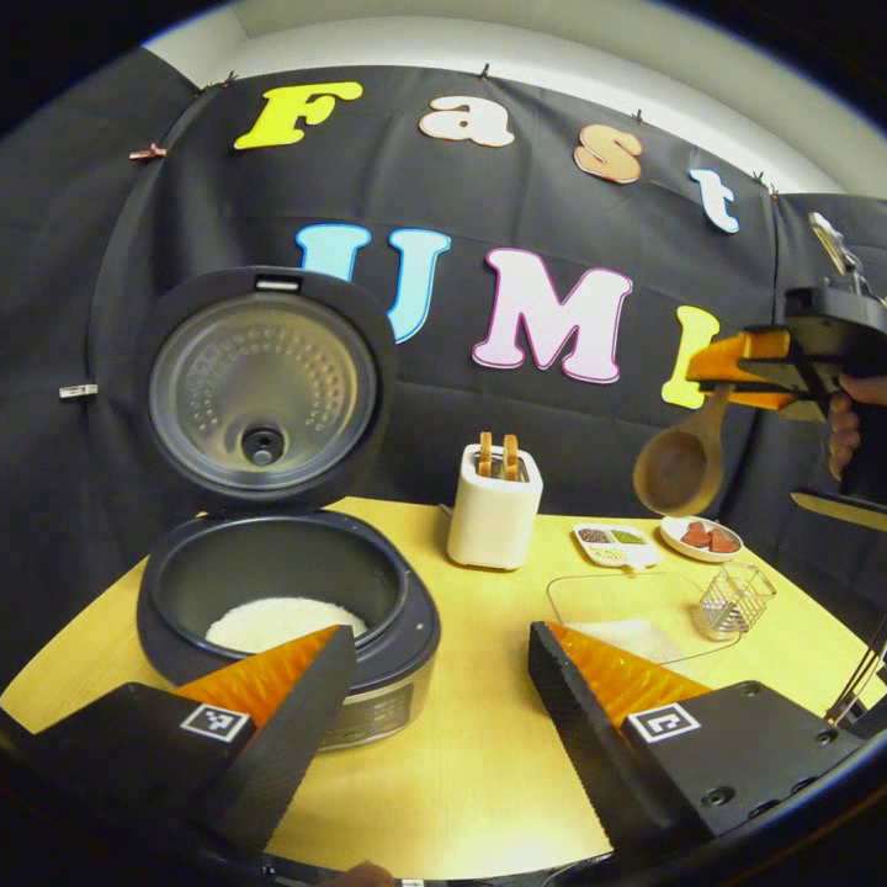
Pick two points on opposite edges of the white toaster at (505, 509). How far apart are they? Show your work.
Real span: about 12.1 cm
Edge pixels: (454, 501), (535, 514)
Apparent span = sqrt((535 - 454)^2 + (514 - 501)^2) = 82 px
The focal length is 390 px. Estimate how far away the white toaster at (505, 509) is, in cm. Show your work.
Depth = focal length * real span / apparent span = 390 * 12.1 / 82 = 57.5 cm
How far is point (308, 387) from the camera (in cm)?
33.4
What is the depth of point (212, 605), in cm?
30.2
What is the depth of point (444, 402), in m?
0.79
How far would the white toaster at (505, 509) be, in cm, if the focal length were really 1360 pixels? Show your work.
Depth = focal length * real span / apparent span = 1360 * 12.1 / 82 = 200.7 cm
